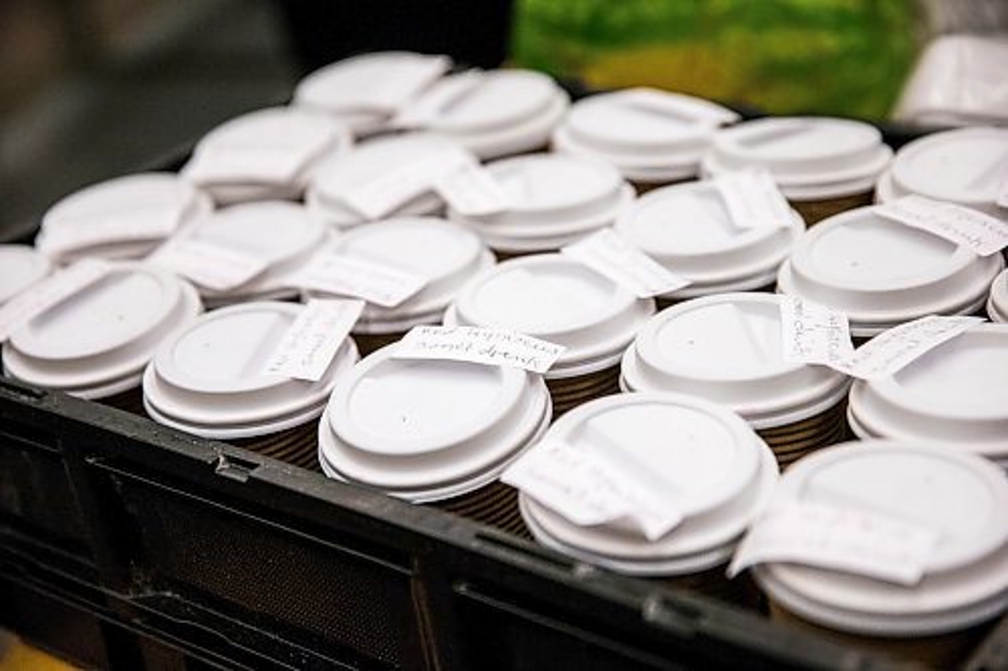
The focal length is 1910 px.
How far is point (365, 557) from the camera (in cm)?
69.3
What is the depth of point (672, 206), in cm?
86.3
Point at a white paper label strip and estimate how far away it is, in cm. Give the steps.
Position in the image: (837, 543)
Opposite edges: (746, 537), (932, 549)
Apparent span = sqrt((932 - 746)^2 + (549 - 537)^2) = 186 px
Real span ≈ 6.0 cm
Distance = focal length * real span / apparent span = 1910 * 6.0 / 186 = 61.6 cm
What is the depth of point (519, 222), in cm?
88.2
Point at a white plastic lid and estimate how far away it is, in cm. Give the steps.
Position in the image: (672, 468)
Opposite edges: (521, 496), (775, 468)
Apparent span = sqrt((775 - 521)^2 + (496 - 468)^2) = 256 px
Real span ≈ 9.0 cm
Distance = focal length * real span / apparent span = 1910 * 9.0 / 256 = 67.1 cm
